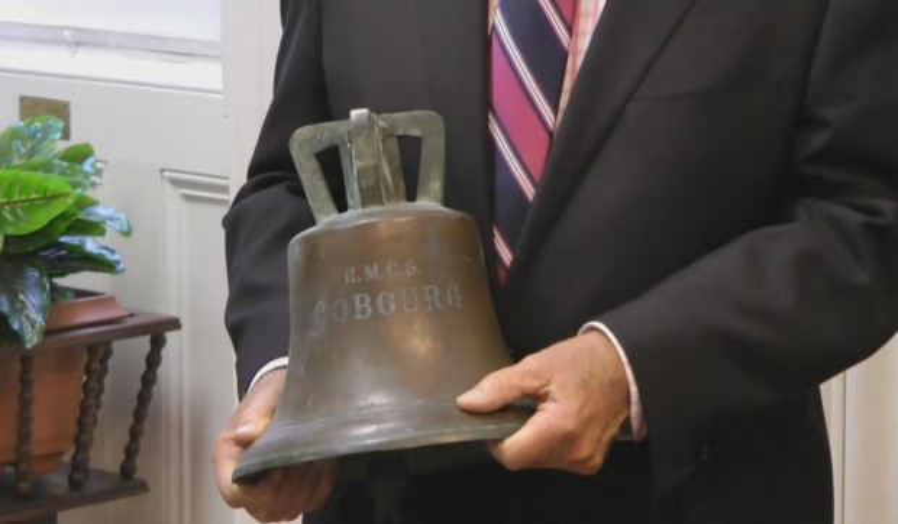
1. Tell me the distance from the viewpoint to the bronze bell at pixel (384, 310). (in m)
approximately 2.15 m
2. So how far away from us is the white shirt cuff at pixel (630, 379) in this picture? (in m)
approximately 2.20 m
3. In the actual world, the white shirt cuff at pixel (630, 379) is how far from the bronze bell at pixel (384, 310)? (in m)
approximately 0.21 m
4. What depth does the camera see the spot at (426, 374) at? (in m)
approximately 2.13 m
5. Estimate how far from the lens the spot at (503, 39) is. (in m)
approximately 2.40 m
